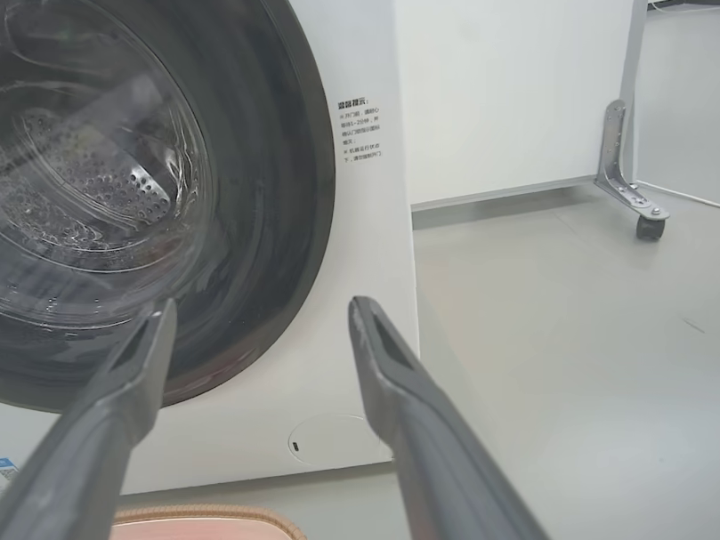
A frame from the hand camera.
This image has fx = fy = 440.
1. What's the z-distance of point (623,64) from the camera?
98.3 centimetres
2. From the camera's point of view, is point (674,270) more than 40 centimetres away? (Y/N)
Y
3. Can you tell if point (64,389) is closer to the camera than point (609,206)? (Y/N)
Y
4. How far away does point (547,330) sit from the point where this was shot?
79.8 centimetres
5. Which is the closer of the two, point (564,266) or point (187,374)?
point (187,374)
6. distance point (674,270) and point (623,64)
42.0 centimetres
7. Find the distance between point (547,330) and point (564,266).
21.1 centimetres
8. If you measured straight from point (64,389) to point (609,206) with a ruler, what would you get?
117.3 centimetres
